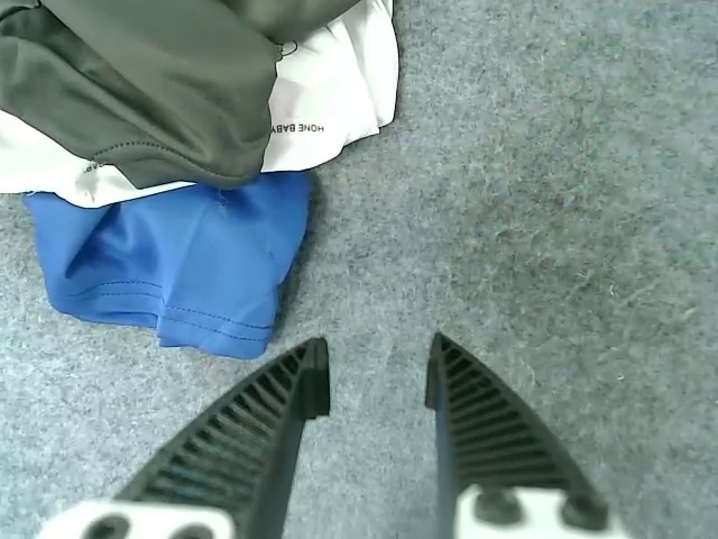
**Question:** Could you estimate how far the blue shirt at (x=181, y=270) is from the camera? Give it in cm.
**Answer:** 23.3 centimetres

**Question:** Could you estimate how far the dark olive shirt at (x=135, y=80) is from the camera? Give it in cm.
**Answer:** 20.0 centimetres

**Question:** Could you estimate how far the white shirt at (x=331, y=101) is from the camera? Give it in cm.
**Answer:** 24.8 centimetres

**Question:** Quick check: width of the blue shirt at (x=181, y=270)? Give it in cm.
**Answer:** 7.2 centimetres

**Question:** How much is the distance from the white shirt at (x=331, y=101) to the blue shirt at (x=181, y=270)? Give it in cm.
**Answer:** 10.8 centimetres

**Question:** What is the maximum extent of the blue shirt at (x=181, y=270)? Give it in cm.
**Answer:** 12.2 centimetres

